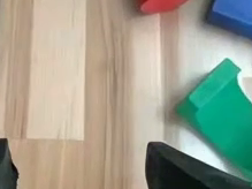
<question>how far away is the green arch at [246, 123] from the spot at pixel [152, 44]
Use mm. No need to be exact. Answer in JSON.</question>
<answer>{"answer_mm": 65}</answer>
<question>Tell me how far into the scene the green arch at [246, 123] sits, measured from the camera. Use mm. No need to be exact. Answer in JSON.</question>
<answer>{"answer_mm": 208}</answer>
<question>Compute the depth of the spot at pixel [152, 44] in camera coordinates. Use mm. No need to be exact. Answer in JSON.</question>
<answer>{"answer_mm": 224}</answer>
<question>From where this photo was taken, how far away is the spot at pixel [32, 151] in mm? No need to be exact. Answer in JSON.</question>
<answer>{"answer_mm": 207}</answer>
